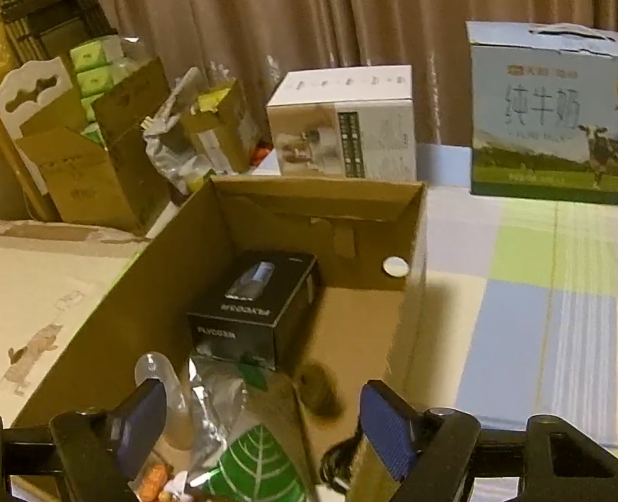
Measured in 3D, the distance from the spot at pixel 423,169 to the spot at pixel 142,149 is 85.6 cm.
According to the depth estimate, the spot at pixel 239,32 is 158.4 cm from the camera.
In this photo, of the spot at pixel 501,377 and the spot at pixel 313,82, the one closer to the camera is the spot at pixel 501,377.
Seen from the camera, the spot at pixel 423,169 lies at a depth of 66.3 cm.
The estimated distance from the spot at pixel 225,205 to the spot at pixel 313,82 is 25.2 cm.
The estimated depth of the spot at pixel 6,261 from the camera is 119.4 cm.
